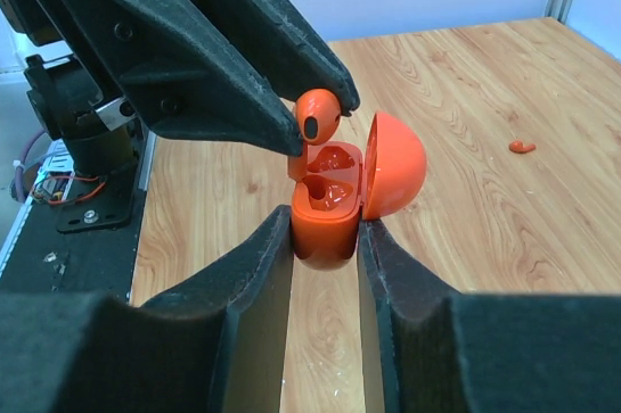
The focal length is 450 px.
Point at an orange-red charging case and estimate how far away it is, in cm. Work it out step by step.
Pixel: (340, 190)
Opposite edges: (292, 234), (406, 126)
Apparent size = √((406 - 292)² + (234 - 126)²) = 157 px
Real size ≈ 4.6 cm
Distance = focal length · real size / apparent size = 450 · 4.6 / 157 = 13.2 cm
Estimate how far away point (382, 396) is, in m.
0.064
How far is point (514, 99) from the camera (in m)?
0.622
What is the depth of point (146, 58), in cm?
15.4
